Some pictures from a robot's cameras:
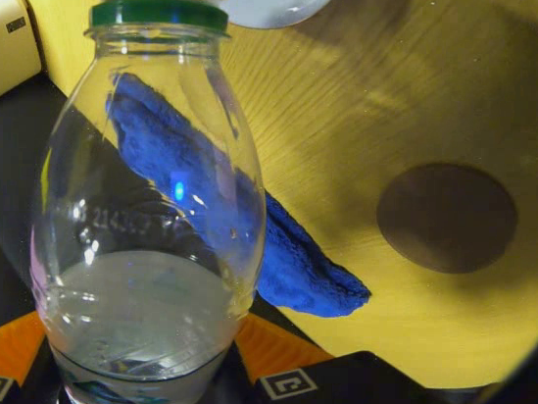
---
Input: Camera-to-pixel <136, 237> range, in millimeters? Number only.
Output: 64
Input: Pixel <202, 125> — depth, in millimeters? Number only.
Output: 67
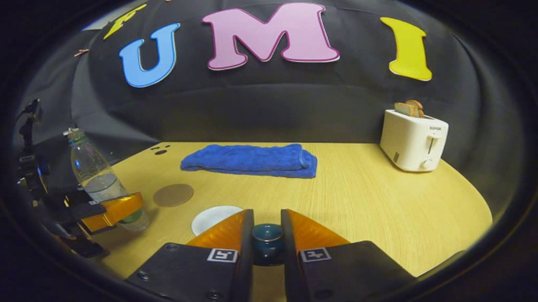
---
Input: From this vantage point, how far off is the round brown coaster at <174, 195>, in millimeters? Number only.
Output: 350
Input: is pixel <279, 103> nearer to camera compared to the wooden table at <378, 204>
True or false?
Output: false
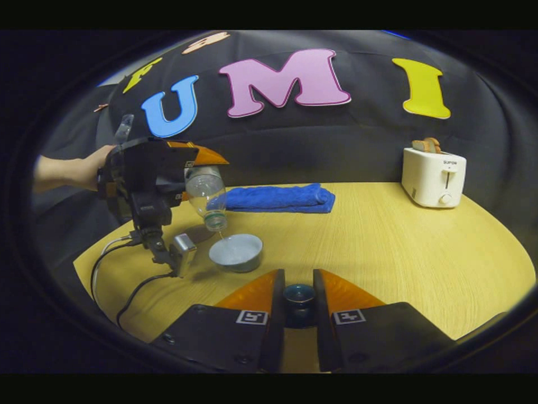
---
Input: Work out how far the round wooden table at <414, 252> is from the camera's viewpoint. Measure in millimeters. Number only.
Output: 226
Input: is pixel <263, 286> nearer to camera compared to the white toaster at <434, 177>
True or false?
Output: true
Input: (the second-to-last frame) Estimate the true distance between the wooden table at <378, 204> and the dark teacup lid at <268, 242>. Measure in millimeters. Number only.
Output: 274
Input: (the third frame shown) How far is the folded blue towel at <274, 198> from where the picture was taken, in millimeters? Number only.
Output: 517
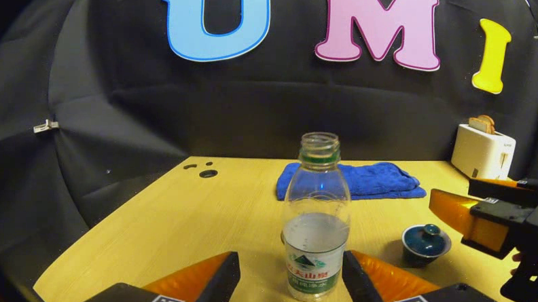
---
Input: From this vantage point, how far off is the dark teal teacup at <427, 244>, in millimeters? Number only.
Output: 220
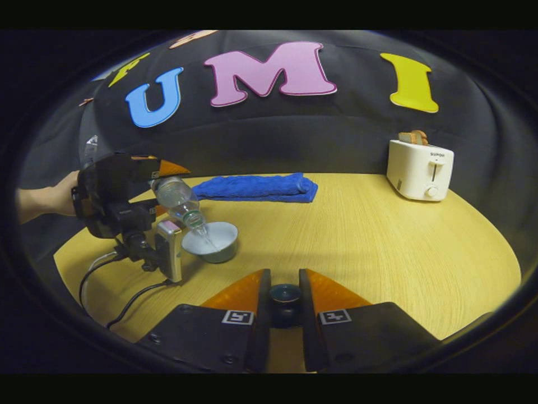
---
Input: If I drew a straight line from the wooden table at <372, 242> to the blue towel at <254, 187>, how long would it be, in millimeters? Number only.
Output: 341
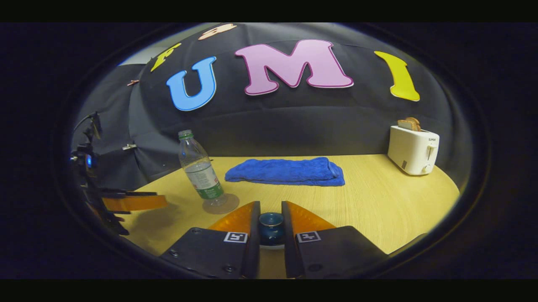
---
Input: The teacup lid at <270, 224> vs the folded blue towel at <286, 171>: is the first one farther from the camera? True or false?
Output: false
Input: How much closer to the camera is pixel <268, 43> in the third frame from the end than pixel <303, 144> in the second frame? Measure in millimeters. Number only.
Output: 138
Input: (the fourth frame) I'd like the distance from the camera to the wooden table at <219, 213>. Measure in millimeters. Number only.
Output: 413
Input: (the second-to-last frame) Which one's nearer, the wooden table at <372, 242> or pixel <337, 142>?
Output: wooden table at <372, 242>
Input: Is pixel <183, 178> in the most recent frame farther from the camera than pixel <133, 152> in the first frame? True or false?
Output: true
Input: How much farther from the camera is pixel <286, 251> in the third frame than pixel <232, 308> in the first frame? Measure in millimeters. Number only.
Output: 234
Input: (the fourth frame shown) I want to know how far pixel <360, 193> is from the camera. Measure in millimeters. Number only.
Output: 444
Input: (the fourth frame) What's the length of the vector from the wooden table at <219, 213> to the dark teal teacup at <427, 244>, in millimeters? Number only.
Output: 381
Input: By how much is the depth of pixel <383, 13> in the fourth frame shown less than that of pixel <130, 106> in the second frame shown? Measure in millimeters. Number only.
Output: 258
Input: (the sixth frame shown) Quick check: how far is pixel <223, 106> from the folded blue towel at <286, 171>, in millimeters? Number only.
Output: 405
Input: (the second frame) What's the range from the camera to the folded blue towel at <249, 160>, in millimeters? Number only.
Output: 460
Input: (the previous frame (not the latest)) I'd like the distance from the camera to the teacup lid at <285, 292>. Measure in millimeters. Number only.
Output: 107
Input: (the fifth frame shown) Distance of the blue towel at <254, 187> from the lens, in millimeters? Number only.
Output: 505
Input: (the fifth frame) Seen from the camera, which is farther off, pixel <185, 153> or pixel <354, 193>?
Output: pixel <185, 153>
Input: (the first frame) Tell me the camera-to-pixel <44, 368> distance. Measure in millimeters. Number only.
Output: 65
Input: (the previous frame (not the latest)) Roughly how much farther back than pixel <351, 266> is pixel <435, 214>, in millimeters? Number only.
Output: 66
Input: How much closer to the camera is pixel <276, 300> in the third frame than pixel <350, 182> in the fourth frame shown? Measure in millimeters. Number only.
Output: 376
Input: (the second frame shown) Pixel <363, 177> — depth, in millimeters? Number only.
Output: 370
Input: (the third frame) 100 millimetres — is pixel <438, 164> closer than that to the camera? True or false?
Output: false
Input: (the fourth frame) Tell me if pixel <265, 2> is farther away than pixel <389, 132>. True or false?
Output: false
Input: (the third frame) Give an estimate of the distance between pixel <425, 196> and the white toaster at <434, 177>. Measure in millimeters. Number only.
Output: 65
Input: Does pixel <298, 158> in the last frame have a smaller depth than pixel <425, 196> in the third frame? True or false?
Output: false
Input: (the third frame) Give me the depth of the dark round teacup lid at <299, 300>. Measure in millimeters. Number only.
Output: 98
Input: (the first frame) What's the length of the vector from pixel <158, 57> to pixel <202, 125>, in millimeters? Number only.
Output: 21
